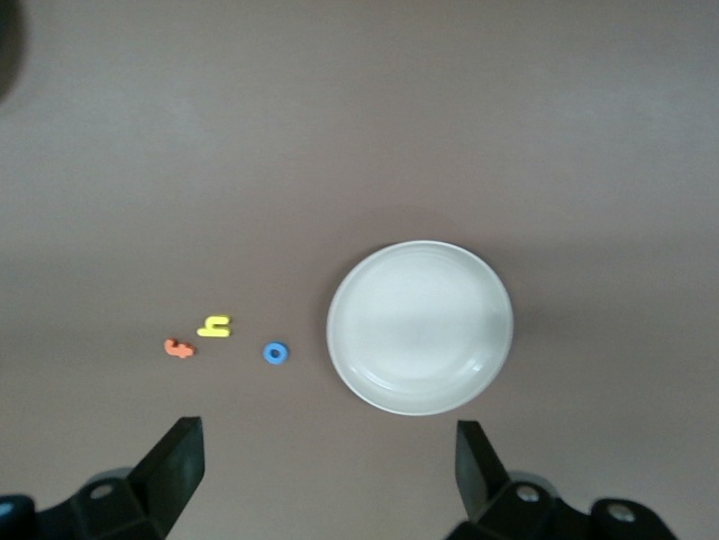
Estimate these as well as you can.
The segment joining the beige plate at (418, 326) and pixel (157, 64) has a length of 38 cm.
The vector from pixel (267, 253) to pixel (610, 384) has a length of 43 cm.
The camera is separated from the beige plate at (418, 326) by 49 cm.
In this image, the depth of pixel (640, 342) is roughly 50 cm.
